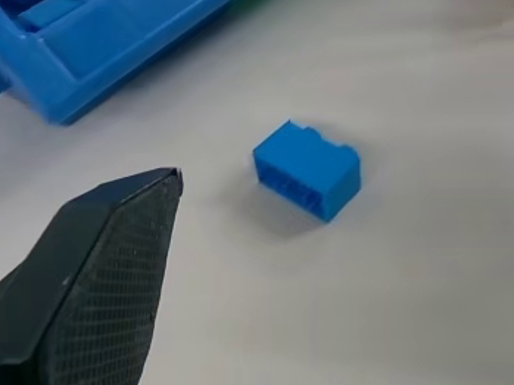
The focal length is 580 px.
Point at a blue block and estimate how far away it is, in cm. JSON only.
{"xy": [308, 170], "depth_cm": 19.0}
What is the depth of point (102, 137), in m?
0.234
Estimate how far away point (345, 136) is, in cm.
22.0
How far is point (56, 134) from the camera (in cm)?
23.8
